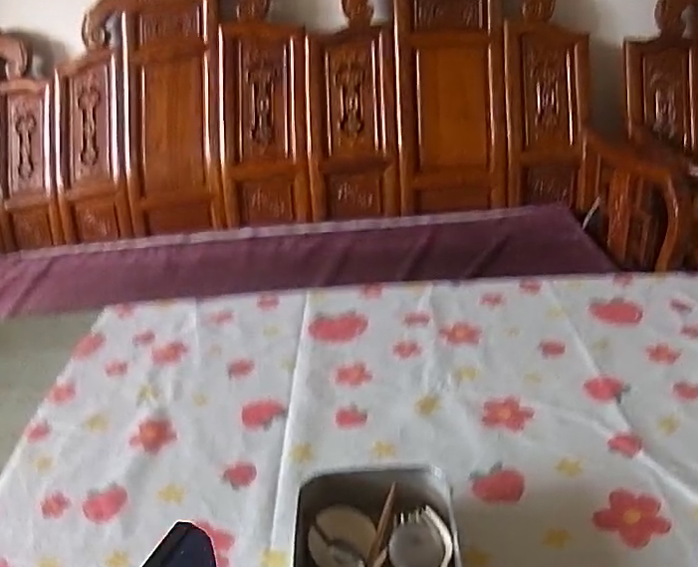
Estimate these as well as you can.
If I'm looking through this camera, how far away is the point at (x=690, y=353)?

Approx. 68 cm.

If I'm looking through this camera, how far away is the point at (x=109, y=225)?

Approx. 157 cm.

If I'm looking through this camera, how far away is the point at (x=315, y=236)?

Approx. 142 cm.

